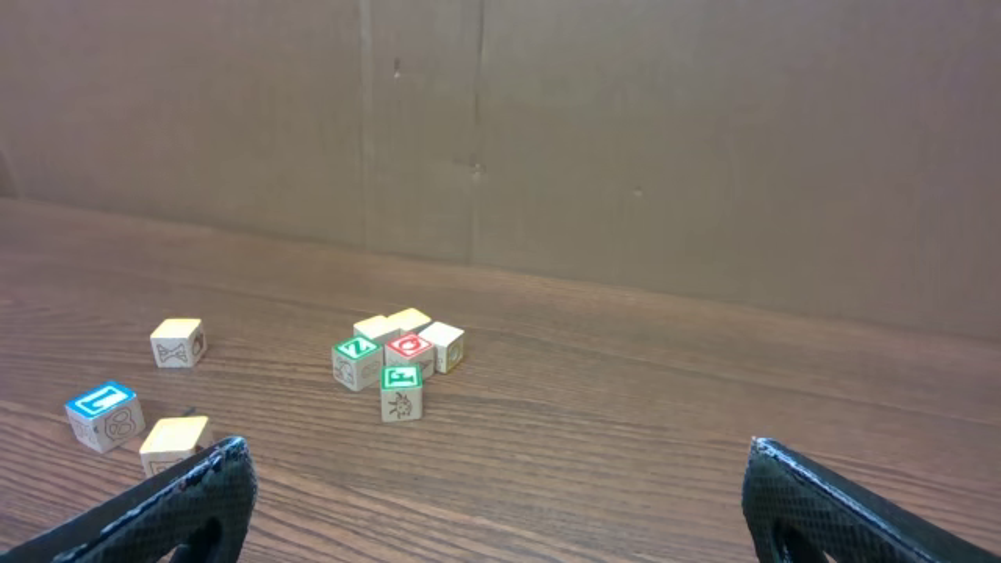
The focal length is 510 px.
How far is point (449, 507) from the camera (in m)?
0.317
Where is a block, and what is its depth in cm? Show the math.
Pixel: (102, 412)
Edges: (94, 390), (120, 445)
Span in the image = √((120 − 94)² + (445 − 390)²) = 61 px
Actual span ≈ 4.3 cm
Depth = focal length × actual span ÷ span in the image = 510 × 4.3 ÷ 61 = 36.0 cm
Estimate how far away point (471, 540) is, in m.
0.297
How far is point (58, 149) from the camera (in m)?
0.761
